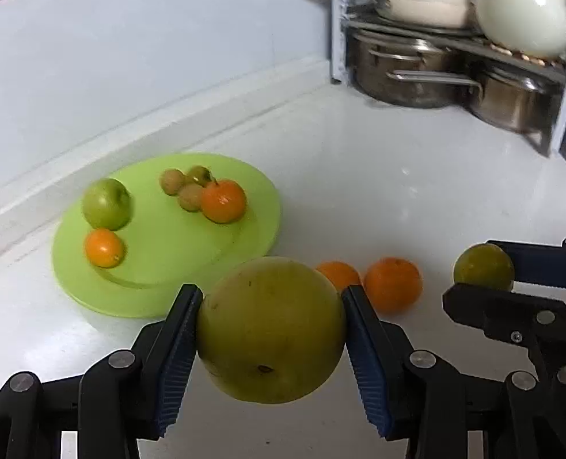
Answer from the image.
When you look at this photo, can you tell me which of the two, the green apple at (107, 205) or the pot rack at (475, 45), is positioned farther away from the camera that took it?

pot rack

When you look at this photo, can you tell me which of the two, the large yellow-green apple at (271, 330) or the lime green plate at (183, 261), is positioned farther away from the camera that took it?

lime green plate

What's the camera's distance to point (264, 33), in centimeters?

46.6

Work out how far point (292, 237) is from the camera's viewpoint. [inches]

12.4

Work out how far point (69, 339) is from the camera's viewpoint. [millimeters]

235

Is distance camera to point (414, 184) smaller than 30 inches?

Yes.

